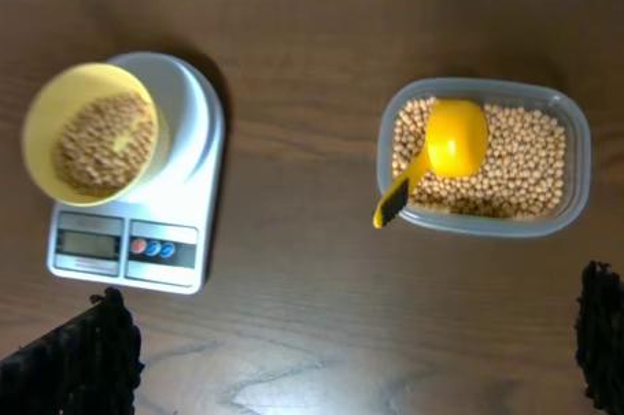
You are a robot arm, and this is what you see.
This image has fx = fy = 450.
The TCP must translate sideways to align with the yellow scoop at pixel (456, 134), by 8.2cm right.
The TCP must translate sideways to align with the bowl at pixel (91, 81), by 22.4cm left.
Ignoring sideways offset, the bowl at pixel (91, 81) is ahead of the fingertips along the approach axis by 31.0cm.
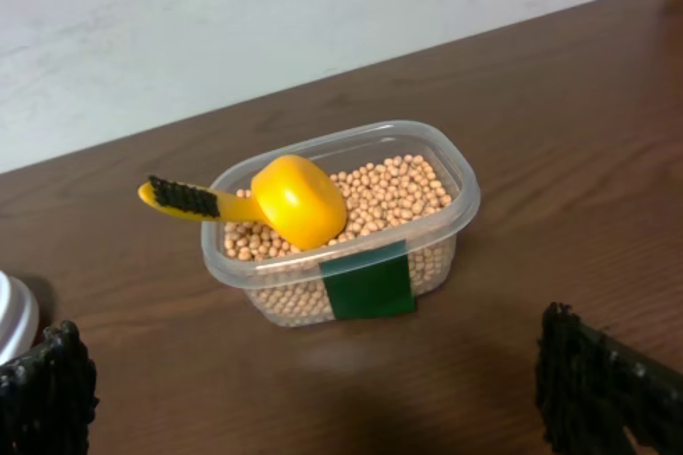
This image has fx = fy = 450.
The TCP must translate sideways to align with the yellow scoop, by 0.5cm left.
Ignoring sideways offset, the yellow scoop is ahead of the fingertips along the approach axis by 16.6cm.
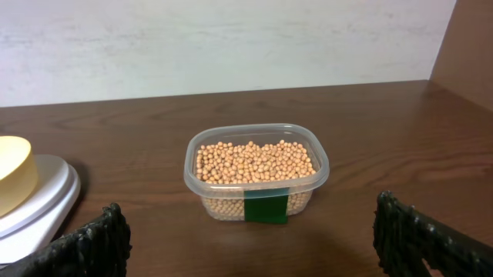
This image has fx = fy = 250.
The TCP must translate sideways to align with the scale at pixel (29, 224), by 23.5cm left.
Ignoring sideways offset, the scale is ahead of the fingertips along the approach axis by 13.3cm.
